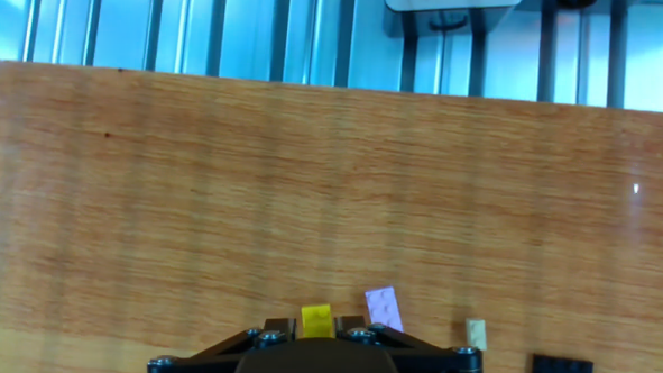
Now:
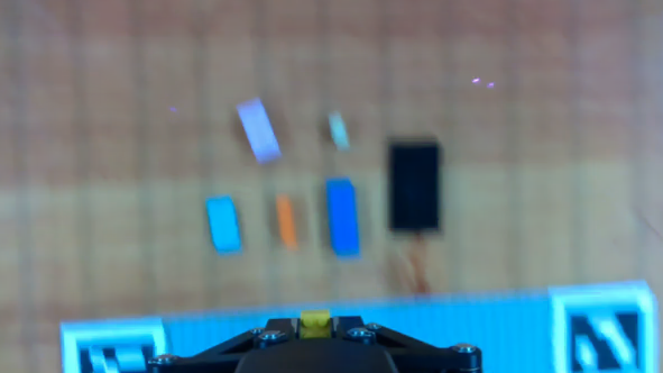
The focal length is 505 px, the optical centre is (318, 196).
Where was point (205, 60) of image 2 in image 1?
[336, 231]
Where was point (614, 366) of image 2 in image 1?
out of view
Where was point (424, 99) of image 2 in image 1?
[580, 313]
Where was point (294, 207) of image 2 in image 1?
out of view
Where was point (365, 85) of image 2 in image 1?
[512, 287]
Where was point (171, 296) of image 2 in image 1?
out of view
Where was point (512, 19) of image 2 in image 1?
out of view
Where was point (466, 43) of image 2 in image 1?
[635, 257]
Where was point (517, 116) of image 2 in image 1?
out of view
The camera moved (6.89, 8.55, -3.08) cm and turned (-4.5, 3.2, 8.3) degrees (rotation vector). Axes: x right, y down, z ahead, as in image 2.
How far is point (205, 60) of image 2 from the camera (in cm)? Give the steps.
Same point in image 1: (336, 231)
Lens distortion: small
Without the rotation = (336, 231) rotated by (4.5, -3.2, -8.3) degrees = (310, 190)
Parallax in y = 190 - 60 = 130 px
Pixels from centre = 190 - 196 = -6 px
Depth = (focal length * move down - pixels from centre * move ahead) / parallax = (505 * 8.55 - (-6) * (-3.08)) / 130 = (4317.75 - 18.48) / 130 = 4299.27 / 130 = 33.1 cm
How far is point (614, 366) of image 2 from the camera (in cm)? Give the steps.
Same point in image 1: out of view, so can't triangulate
Estimated depth ~ 32.9 cm
